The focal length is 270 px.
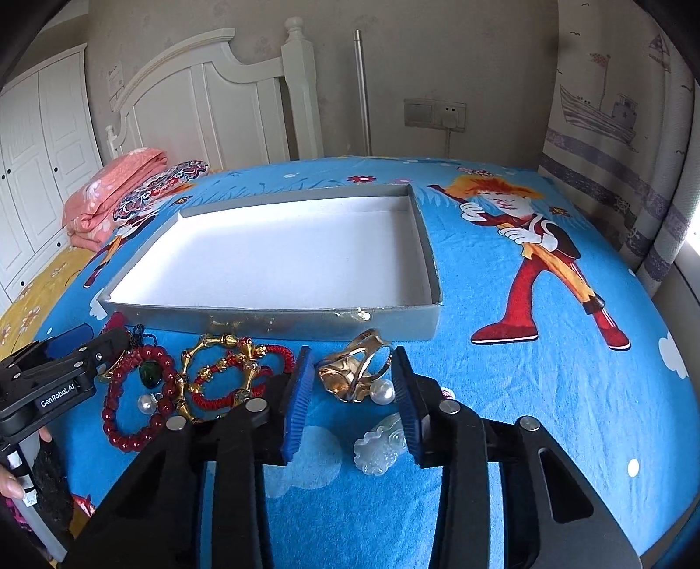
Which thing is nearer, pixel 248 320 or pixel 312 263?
pixel 248 320

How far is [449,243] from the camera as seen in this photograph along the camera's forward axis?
0.24 meters

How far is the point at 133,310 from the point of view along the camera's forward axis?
17.0 centimetres

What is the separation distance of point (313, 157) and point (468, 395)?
0.83 m

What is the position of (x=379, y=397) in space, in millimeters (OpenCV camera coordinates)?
(14, 55, 131)

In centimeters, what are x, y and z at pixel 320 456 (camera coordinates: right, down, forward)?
(-1.6, 8.3, 11.6)

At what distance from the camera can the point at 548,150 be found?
0.40 m

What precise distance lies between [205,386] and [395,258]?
0.569 ft

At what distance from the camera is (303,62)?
565 mm

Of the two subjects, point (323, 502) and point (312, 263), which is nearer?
point (323, 502)

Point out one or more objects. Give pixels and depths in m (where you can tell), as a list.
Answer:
- pale jade pendant (379,449): 0.107 m
- gold ring (355,368)
- pearl (381,390): 0.131 m
- curtain (635,130)

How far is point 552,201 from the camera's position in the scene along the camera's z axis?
1.025ft

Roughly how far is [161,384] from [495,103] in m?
0.87

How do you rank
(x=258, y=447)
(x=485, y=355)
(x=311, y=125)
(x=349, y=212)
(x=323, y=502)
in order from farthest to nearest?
1. (x=311, y=125)
2. (x=349, y=212)
3. (x=485, y=355)
4. (x=323, y=502)
5. (x=258, y=447)

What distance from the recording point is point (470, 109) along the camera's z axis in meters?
0.58

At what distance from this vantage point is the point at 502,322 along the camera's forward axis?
166 mm

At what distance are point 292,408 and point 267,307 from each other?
126 mm

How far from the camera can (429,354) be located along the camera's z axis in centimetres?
15.6
